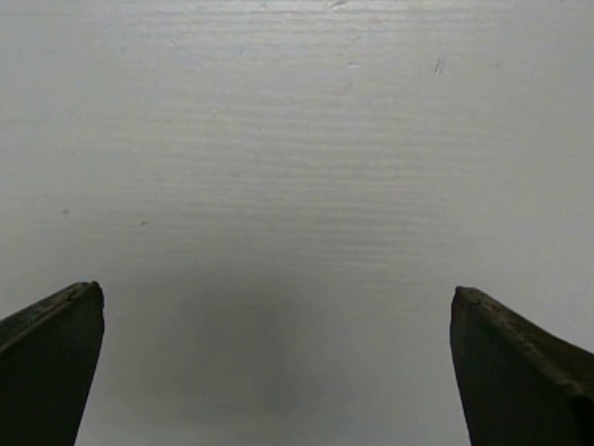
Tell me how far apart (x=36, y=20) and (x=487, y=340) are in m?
0.22

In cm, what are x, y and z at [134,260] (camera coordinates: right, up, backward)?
(-7.3, -1.7, -28.1)

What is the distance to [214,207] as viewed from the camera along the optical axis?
27.7 centimetres

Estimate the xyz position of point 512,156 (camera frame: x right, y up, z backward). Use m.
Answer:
(0.095, 0.029, -0.277)

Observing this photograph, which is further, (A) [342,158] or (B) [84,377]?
(A) [342,158]

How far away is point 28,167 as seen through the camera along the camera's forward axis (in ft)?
0.88

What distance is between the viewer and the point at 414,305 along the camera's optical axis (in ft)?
0.95

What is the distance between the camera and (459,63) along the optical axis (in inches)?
10.50

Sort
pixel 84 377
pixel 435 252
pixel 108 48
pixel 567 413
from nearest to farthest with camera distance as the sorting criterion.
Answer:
pixel 567 413
pixel 84 377
pixel 108 48
pixel 435 252

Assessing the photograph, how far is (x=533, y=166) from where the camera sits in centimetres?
27.8

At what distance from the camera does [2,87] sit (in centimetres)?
26.1

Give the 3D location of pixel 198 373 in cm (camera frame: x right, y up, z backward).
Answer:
(-4.6, -7.0, -29.4)

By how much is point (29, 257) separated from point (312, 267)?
12.6 cm

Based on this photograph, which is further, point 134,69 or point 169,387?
point 169,387

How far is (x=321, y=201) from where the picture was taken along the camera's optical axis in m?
0.28

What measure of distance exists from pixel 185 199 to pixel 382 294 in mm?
99

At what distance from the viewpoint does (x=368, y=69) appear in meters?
0.27

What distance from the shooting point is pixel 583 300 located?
0.965 ft

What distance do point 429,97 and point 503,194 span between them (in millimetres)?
55

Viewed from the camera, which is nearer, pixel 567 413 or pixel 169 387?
pixel 567 413

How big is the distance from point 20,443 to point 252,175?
179 mm

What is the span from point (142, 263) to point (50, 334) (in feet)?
0.53

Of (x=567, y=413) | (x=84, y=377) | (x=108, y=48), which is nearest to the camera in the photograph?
(x=567, y=413)
